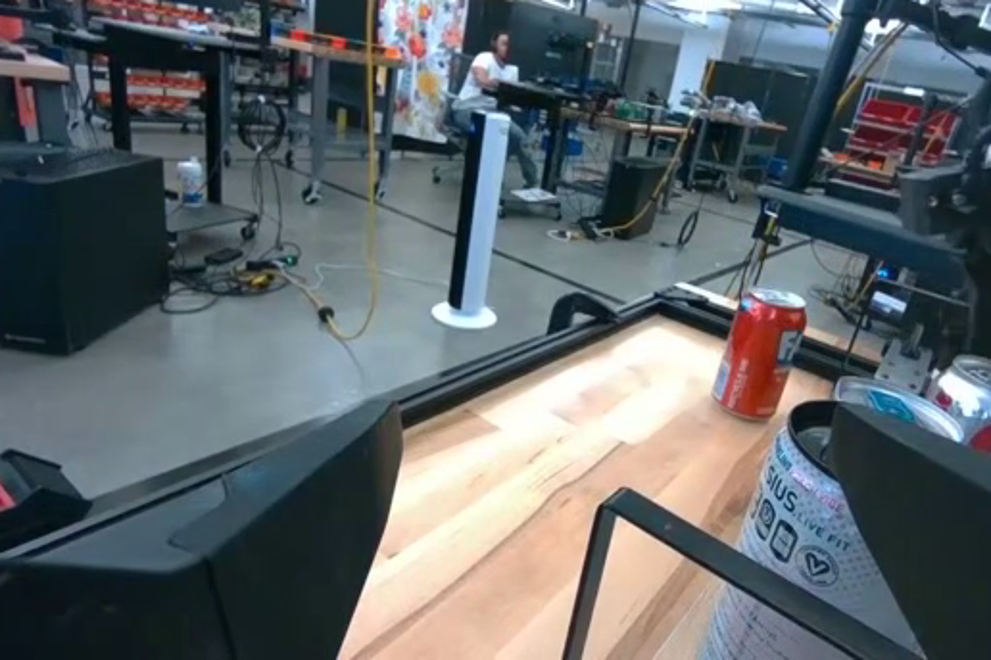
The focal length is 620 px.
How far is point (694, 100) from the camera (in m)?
4.732
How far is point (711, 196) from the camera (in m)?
5.300
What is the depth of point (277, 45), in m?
3.197
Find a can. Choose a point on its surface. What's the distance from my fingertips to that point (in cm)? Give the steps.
Where the fingertips would meet: pixel (620, 428), depth ≈ 11.0 cm
Can: pixel (769, 323), depth ≈ 58.4 cm
Ahead = object depth - fingertip depth = 58.4 - 11.0 = 47.4 cm
Right of the fingertips ≈ 18.4 cm
Down from the fingertips ≈ -1.6 cm
Distance = √(ahead² + right² + down²) = √(47.4² + 18.4² + (-1.6)²) = 50.9 cm
